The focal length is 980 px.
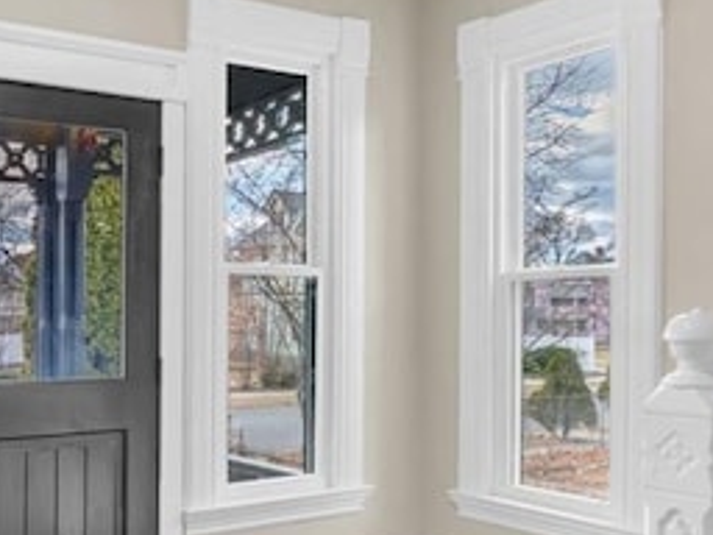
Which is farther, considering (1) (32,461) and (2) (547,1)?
(2) (547,1)

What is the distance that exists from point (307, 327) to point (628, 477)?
1359 millimetres

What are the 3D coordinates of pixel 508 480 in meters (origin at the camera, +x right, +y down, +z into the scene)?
(0.61, 0.90, 4.24)

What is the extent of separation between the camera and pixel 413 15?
4.61 meters

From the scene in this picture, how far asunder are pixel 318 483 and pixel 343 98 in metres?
1.63

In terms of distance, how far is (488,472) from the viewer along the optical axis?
14.0 feet

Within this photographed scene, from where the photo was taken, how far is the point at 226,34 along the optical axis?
3882 mm

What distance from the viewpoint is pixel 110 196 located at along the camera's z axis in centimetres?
352

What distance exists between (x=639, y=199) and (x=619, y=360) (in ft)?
1.92

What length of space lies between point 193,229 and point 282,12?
1.00 metres

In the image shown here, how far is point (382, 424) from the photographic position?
4380 mm

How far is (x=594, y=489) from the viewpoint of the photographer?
13.1ft

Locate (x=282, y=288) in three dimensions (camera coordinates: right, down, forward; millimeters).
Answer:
(-318, 90, 4148)

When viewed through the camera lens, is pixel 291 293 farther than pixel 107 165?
Yes

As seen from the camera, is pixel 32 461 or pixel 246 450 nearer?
pixel 32 461

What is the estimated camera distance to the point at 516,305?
426 centimetres

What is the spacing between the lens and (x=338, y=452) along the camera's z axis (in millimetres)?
4199

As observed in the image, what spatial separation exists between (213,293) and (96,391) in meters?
0.62

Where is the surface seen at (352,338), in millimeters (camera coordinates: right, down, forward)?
(-30, 307, 4252)

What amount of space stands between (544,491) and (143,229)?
6.35ft

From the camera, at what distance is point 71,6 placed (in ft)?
11.3
